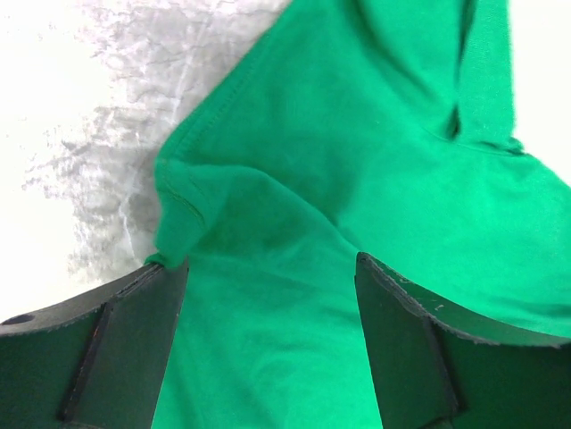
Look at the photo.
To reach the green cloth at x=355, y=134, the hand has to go right.
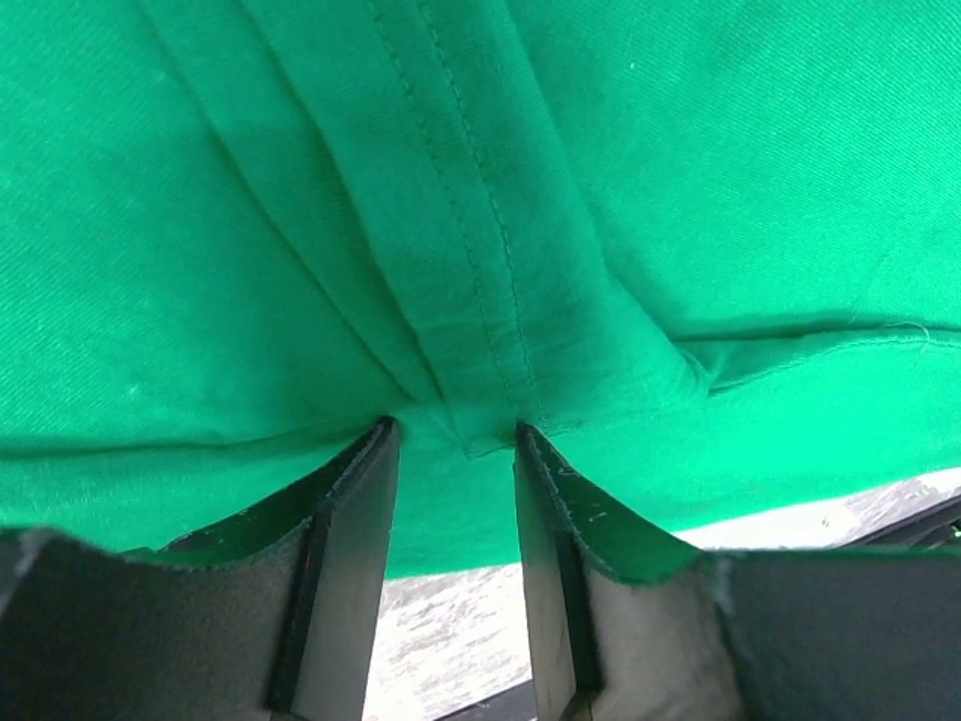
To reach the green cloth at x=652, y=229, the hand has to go right.
